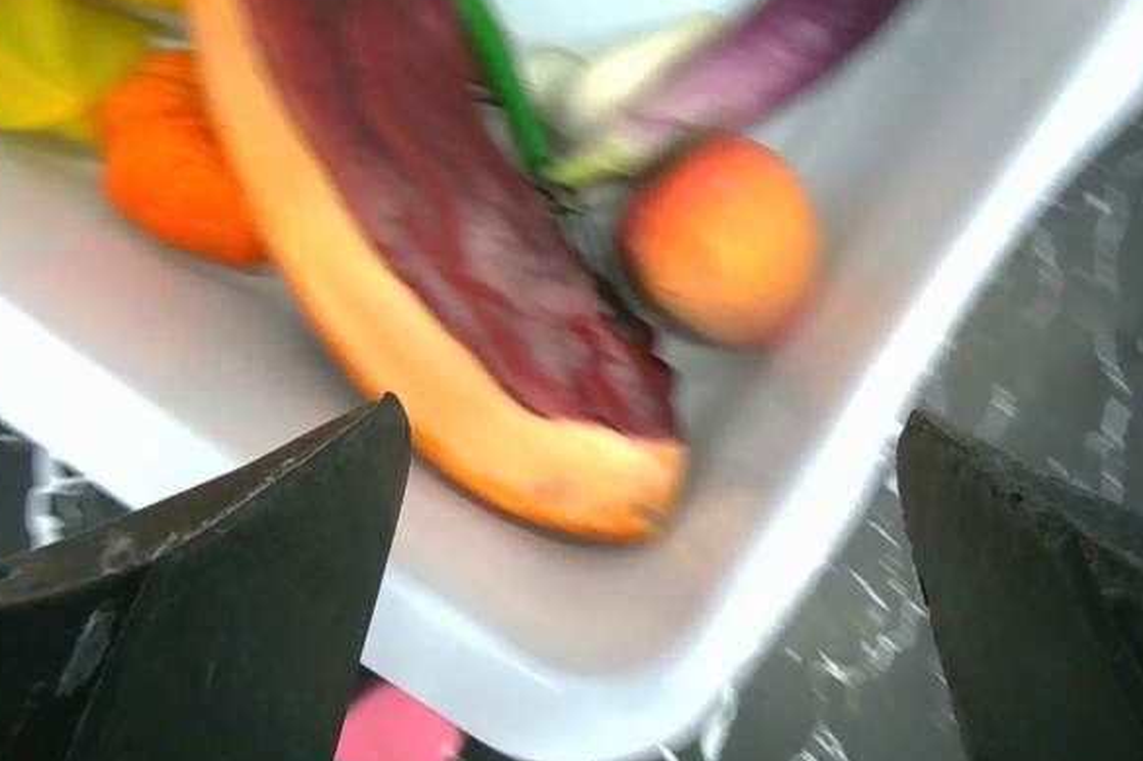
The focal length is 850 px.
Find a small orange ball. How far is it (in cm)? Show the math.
Position in the image: (721, 235)
Edges: (650, 184), (811, 299)
Size in pixels = sqrt((811 - 650)^2 + (299 - 184)^2) = 198 px
Real size: about 6.7 cm
Distance from the camera = focal length * real size / size in pixels = 850 * 6.7 / 198 = 28.8 cm
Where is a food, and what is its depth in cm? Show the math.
Position in the image: (413, 216)
Edges: (288, 284), (506, 156)
Size in pixels = sqrt((506 - 288)^2 + (284 - 156)^2) = 253 px
Real size: about 7.6 cm
Distance from the camera = focal length * real size / size in pixels = 850 * 7.6 / 253 = 25.5 cm
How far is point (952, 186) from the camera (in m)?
0.238
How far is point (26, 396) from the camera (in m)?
0.196
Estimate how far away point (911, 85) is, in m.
0.334
